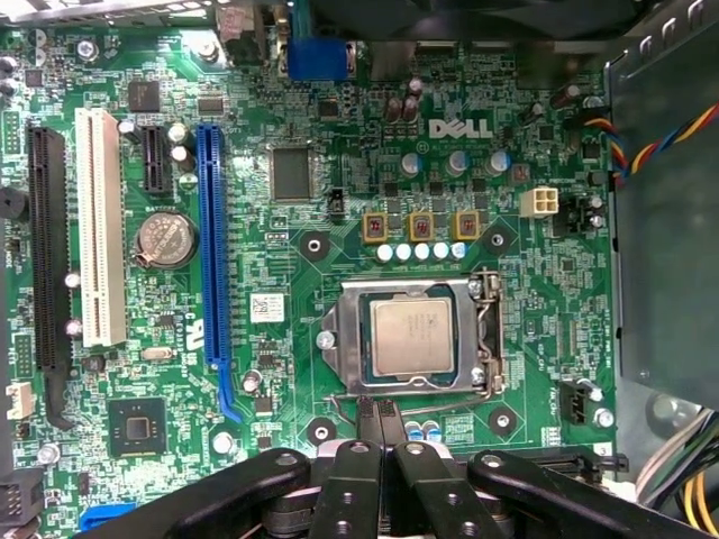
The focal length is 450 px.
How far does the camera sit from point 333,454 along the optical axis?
115 millimetres

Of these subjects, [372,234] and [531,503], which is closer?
[531,503]

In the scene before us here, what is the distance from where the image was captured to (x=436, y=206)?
0.182 meters

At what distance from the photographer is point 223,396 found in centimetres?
16.1

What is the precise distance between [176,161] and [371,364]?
10.7 centimetres

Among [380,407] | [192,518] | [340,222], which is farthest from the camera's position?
[340,222]

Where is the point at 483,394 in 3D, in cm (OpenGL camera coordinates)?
(5.1, -4.8, -18.1)

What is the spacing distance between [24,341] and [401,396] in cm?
14.9

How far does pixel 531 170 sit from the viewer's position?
185mm

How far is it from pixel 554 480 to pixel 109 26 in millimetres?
214

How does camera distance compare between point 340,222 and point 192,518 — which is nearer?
point 192,518

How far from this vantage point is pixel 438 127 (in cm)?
18.2

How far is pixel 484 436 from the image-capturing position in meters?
0.184

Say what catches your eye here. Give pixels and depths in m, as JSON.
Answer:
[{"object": "cpu", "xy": [412, 336], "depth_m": 0.176}]

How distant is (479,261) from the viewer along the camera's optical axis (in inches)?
7.24

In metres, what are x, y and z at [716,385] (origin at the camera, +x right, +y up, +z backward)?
(0.122, -0.037, -0.149)

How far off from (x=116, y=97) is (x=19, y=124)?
0.038 m

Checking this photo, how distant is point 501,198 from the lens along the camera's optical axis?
184 millimetres
